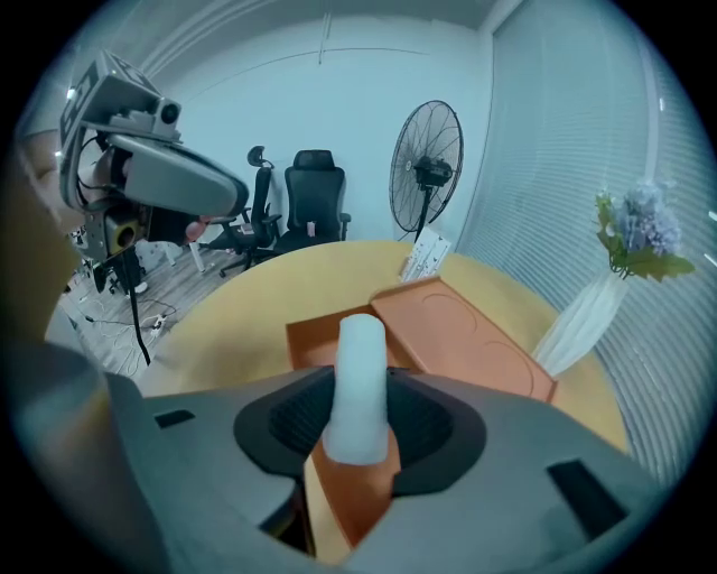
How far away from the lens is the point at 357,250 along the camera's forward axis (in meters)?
0.517

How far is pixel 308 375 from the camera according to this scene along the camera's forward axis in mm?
90

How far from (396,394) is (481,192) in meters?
1.392

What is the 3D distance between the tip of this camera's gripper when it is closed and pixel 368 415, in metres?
0.035

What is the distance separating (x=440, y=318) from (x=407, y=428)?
161mm

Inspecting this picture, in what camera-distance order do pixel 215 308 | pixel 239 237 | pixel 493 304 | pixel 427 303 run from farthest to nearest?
pixel 239 237, pixel 493 304, pixel 215 308, pixel 427 303

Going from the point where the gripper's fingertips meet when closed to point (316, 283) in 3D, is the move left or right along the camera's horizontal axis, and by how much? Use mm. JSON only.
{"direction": "left", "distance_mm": 87}

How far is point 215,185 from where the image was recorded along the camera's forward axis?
0.072 metres

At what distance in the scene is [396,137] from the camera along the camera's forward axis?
109.9cm

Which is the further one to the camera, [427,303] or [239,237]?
[239,237]

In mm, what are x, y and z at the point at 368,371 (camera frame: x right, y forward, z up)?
(6, 100, -56)

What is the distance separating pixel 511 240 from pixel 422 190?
1.902 ft

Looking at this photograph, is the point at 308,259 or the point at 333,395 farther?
the point at 308,259

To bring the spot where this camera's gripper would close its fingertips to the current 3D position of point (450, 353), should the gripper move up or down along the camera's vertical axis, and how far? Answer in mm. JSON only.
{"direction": "down", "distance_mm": 25}

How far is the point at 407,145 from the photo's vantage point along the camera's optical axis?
82.9cm

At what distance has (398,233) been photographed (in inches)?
60.83

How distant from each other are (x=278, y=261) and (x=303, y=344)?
0.936ft

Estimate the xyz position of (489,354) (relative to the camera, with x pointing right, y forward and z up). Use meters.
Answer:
(0.156, 0.166, -0.085)

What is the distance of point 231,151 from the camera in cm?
127.2

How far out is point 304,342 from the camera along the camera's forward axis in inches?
8.66

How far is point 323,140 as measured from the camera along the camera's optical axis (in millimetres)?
1191

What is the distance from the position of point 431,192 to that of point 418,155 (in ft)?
0.782

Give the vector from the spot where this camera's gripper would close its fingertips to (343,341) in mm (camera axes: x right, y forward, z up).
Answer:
(-4, 7, 13)

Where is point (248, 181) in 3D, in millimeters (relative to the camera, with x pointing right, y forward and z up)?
(-1188, 1448, 1104)

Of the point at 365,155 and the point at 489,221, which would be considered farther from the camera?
the point at 365,155

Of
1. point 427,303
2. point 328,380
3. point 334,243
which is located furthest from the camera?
point 334,243

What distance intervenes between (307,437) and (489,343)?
221 mm
